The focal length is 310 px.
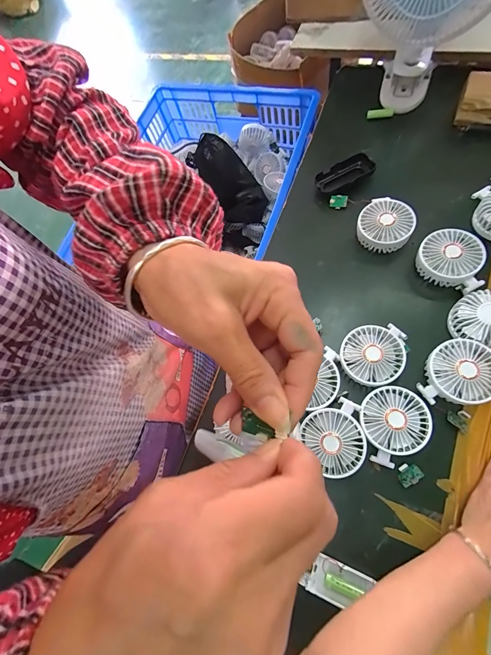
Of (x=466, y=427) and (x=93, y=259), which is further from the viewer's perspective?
(x=466, y=427)

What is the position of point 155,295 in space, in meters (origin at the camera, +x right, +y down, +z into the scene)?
(-0.048, -0.017, 0.163)

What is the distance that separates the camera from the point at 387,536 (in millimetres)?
407

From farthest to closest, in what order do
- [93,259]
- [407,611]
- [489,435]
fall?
[489,435] > [407,611] > [93,259]

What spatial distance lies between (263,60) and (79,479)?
1456mm

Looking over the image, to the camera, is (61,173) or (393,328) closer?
(61,173)

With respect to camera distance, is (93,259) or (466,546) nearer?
(93,259)

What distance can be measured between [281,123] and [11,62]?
760mm

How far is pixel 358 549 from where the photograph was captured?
405 millimetres

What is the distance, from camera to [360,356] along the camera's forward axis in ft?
1.49

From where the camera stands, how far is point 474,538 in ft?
1.11

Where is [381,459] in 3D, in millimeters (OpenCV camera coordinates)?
(183, 177, 413)

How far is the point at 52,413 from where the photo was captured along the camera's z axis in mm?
225

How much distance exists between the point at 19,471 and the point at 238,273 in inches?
7.51

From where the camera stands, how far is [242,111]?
839mm

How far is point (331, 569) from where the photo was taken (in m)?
0.40

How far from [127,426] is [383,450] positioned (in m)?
0.33

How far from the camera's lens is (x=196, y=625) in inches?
3.50

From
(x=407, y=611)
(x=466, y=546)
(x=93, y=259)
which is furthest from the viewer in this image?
(x=466, y=546)

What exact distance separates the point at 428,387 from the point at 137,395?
0.39 metres

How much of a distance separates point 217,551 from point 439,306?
1.691ft

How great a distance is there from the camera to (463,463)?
41.3 cm

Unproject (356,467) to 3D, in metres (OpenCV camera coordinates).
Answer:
(0.146, 0.183, 0.403)
